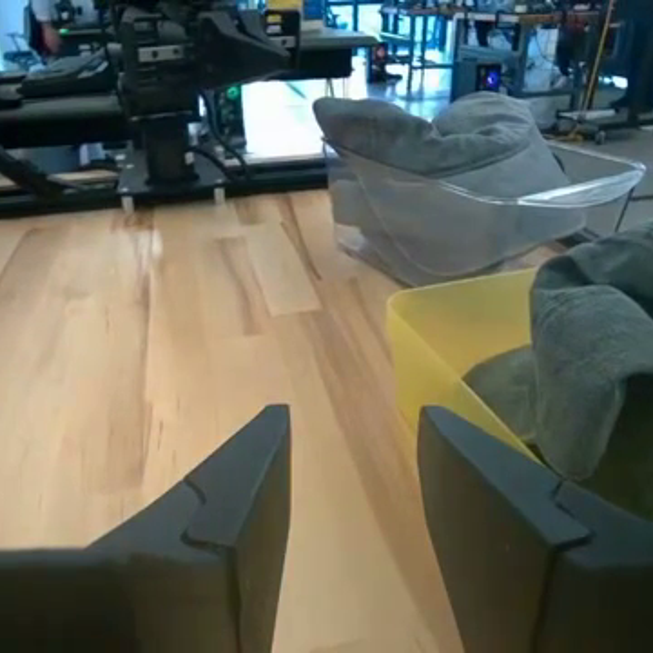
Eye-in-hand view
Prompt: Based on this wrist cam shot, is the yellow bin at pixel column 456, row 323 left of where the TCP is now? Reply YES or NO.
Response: NO

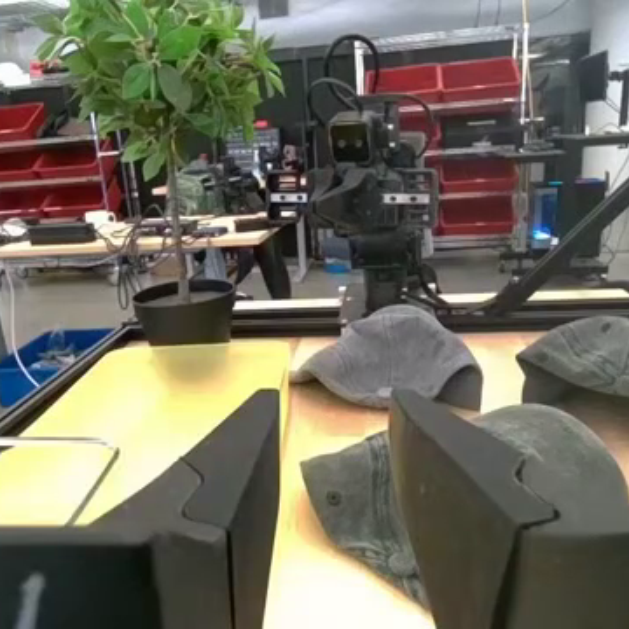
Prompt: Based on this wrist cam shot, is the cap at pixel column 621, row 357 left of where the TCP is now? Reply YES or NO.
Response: NO

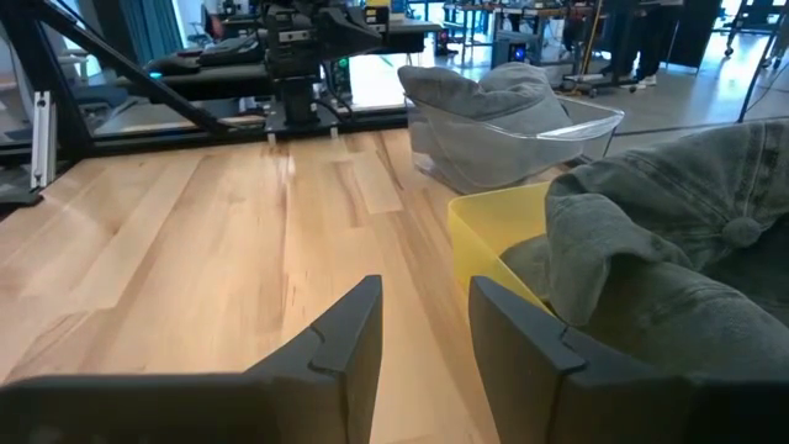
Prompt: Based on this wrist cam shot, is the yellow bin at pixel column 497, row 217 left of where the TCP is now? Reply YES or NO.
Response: NO

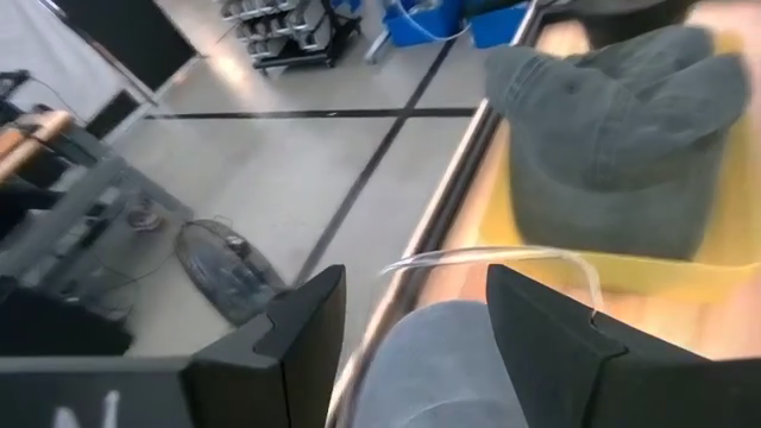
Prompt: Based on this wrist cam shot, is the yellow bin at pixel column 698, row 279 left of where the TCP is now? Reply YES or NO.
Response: NO

